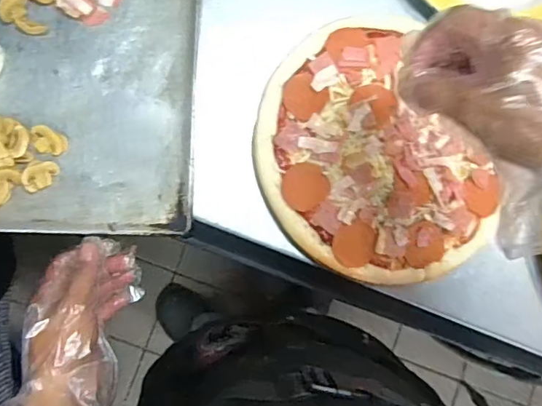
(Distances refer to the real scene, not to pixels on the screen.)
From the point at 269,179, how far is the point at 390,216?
0.123 meters

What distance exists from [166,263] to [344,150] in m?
0.915

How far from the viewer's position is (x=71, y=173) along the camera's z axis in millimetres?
471

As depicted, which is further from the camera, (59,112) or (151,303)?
(151,303)

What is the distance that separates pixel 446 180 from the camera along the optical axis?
0.520 meters

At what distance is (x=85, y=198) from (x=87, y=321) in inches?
4.54

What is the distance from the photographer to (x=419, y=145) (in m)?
0.516

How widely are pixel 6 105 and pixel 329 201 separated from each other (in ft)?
1.048

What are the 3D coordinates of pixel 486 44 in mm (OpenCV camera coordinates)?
(132, -98, 323)

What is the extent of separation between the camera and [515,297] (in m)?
0.574

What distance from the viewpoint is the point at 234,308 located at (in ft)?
4.450

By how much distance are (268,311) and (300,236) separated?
0.882 metres

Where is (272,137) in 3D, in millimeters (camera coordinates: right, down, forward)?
(0, -64, 497)

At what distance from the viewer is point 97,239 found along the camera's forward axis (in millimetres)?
464

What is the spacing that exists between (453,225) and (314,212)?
144 millimetres

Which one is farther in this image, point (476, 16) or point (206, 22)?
point (206, 22)

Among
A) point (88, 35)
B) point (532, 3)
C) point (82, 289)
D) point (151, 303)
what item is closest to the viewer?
point (82, 289)

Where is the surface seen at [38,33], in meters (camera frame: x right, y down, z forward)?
(-0.224, -0.163, 0.470)

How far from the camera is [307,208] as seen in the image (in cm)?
49.9

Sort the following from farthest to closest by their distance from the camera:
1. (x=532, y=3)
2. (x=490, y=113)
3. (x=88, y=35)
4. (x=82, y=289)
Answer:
(x=532, y=3) > (x=88, y=35) > (x=82, y=289) > (x=490, y=113)

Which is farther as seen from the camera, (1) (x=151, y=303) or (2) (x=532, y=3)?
(1) (x=151, y=303)

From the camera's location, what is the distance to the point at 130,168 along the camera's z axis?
1.573 feet

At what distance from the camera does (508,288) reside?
1.877ft
